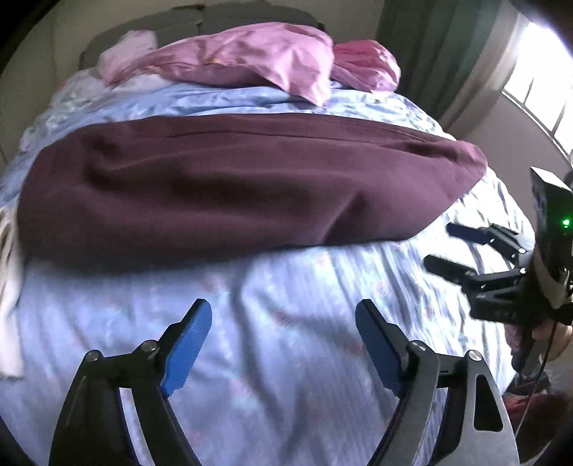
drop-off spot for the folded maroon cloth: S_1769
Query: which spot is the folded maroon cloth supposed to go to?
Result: spot S_1769
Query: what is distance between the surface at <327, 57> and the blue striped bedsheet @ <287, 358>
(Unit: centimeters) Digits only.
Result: 63.8
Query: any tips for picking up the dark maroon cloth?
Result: pinch it gently by an edge and lift slowly so it doesn't bunch up or drag the sheet along.
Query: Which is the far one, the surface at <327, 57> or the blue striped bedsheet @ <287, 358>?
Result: surface at <327, 57>
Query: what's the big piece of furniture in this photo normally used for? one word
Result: sleeping
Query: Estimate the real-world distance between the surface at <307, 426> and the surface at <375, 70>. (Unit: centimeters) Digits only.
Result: 82.7
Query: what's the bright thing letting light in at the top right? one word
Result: window
